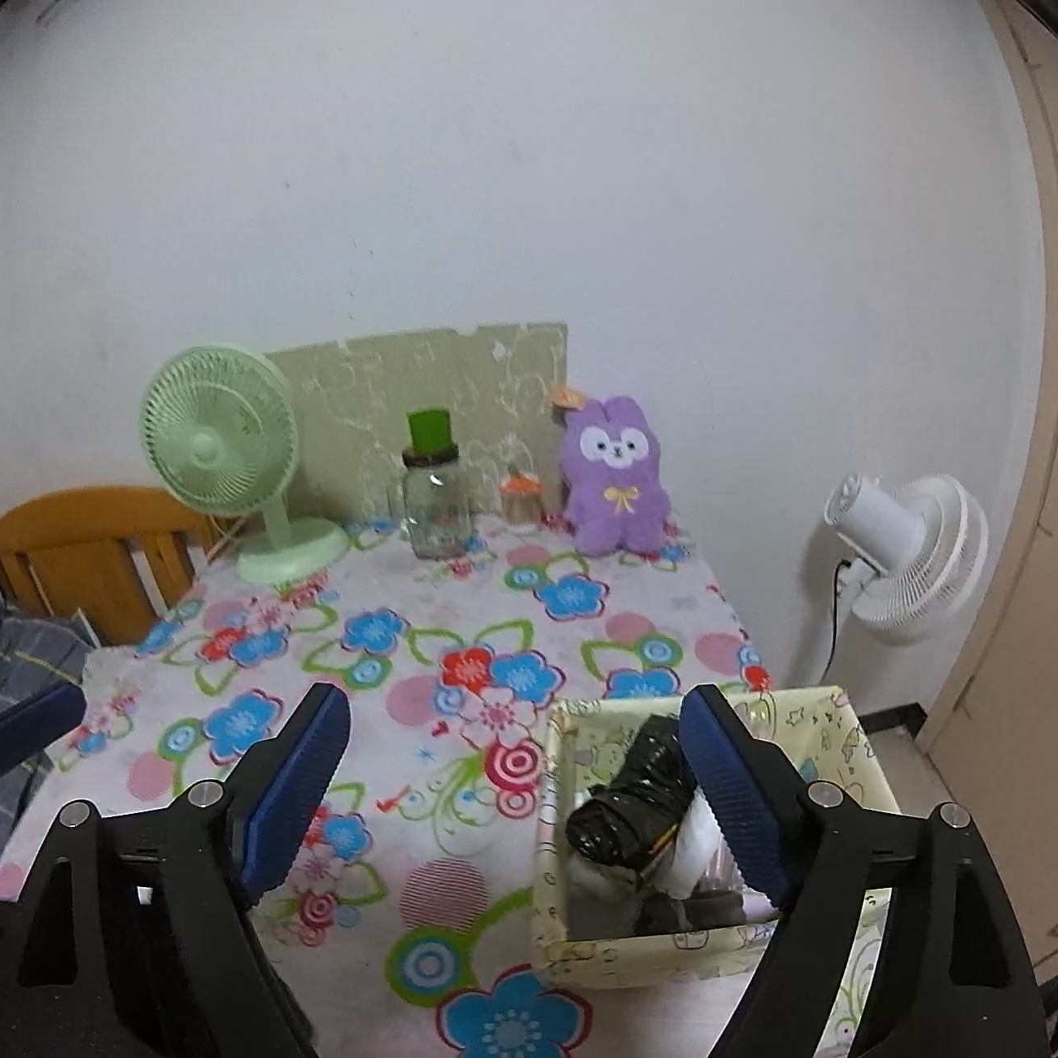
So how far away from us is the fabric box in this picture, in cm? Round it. 15
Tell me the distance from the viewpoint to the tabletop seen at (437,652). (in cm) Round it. 48
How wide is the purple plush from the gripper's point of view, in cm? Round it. 12
